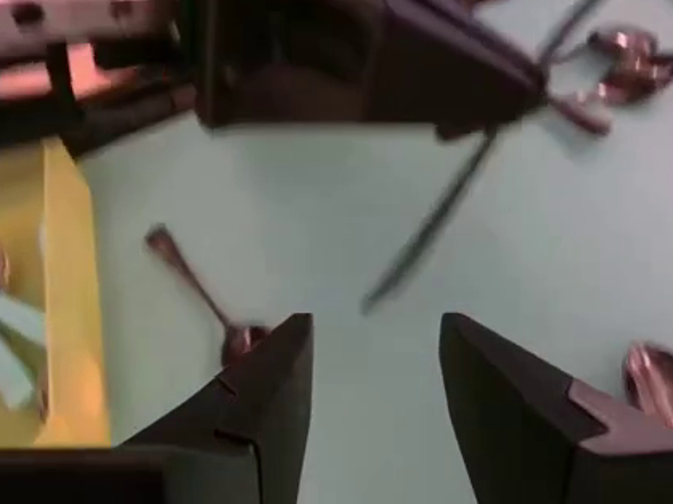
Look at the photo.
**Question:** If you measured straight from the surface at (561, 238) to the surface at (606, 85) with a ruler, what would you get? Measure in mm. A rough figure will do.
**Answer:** Approximately 133 mm

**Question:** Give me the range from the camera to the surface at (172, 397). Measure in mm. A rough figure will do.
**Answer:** Approximately 310 mm

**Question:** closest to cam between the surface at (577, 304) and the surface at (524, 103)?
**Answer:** The surface at (524, 103)

